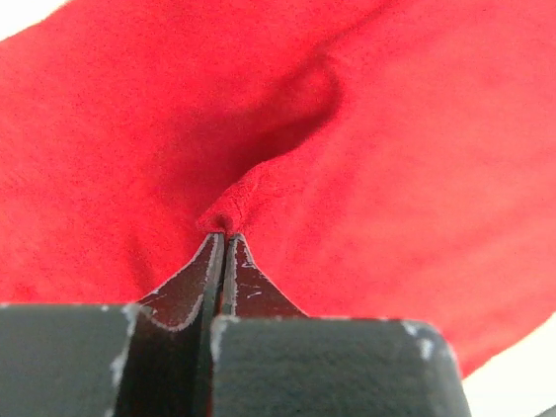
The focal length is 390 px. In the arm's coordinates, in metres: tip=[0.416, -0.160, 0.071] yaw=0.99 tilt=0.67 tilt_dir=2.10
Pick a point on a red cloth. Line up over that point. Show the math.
Red cloth: pixel (355, 113)
Going straight down, the gripper lands at: (201, 203)
Gap right in the image ≈ 0.081 m
Gap up in the image ≈ 0.044 m
Image right, in the arm's axes = (cos(yaw), sin(yaw)) = (cos(0.99), sin(0.99)) = (0.549, 0.836)
Image up, in the arm's axes = (-sin(yaw), cos(yaw)) = (-0.836, 0.549)
Move = gap right × image right + gap up × image up = 0.081 × (0.549, 0.836) + 0.044 × (-0.836, 0.549) = (0.008, 0.092) m
Target = tip + move = (0.416, -0.160) + (0.008, 0.092) = (0.424, -0.068) m
Length of the move = √(0.008² + 0.092²) = 0.092 m
Lined up already (within 0.02 m)? 0.092 ≥ 0.02, so no
